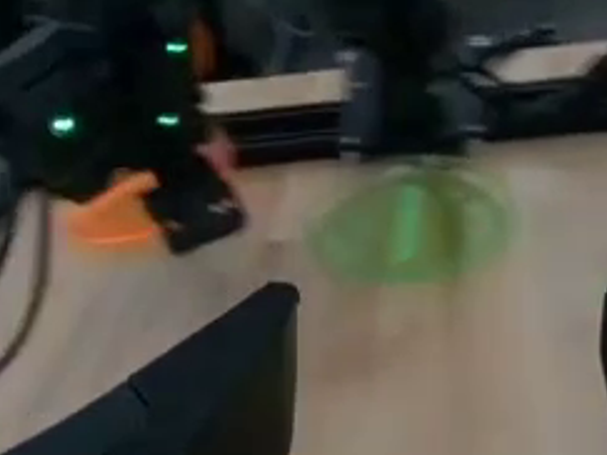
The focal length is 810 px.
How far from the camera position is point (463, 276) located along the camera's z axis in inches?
22.11

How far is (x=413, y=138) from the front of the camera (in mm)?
700

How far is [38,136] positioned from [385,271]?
0.257 meters

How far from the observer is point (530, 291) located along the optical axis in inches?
21.09

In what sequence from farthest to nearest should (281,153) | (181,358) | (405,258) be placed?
1. (281,153)
2. (405,258)
3. (181,358)

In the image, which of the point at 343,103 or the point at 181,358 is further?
the point at 343,103

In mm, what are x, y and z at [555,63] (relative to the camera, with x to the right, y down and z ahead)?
(253, -164, 782)

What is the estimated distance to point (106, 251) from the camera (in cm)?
67.9

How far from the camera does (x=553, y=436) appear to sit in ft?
1.440

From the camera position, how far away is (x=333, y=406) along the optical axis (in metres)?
0.490

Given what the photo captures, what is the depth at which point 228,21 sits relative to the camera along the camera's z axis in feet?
9.810

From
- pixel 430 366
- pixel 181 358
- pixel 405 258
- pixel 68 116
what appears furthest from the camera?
pixel 405 258

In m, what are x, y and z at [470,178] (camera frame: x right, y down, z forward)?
(0.140, -0.040, 0.661)

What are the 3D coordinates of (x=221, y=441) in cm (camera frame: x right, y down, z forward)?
(-0.7, 1.9, 7.3)

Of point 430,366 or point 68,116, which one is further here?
point 430,366

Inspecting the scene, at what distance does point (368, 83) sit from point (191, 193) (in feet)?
0.784

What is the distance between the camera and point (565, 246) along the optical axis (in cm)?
56.7

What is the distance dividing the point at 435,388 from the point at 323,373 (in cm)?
7.3

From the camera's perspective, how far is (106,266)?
0.662 meters

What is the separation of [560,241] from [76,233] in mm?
399

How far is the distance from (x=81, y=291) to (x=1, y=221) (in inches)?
6.04

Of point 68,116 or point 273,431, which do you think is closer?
point 273,431

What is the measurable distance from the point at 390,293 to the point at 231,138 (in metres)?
0.270
